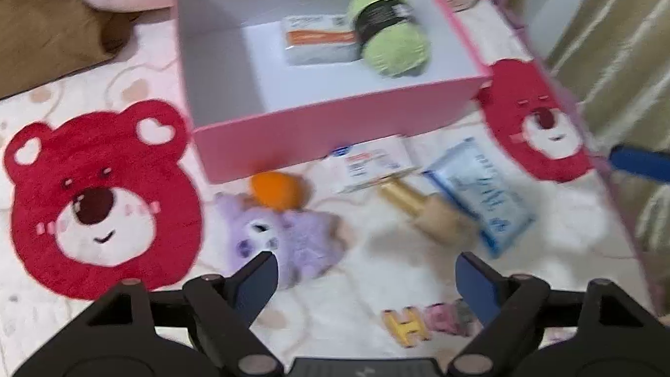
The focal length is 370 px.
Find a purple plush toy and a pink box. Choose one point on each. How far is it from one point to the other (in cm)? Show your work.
Purple plush toy: at (303, 245), depth ≈ 31.0 cm
Pink box: at (303, 125), depth ≈ 29.8 cm
Gap across the image ≈ 10.2 cm
Depth gap = 31.0 - 29.8 = 1.2 cm
Distance = √(gap across the image² + depth gap²) = √(10.2² + 1.2²) = 10.3 cm
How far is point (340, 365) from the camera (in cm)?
6.1
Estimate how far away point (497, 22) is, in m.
0.55
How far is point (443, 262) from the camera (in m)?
0.36
